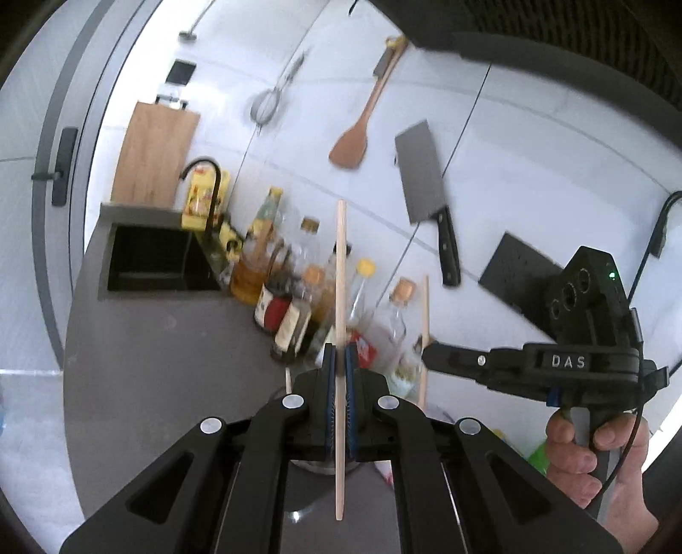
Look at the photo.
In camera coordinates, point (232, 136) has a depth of 32.0 inches.
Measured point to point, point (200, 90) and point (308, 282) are 31.9 inches apart.
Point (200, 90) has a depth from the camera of 24.5 inches.
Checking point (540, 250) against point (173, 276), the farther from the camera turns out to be point (173, 276).
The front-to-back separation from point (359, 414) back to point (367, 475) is 10.3 inches.
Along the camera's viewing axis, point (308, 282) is 17.1 inches out.
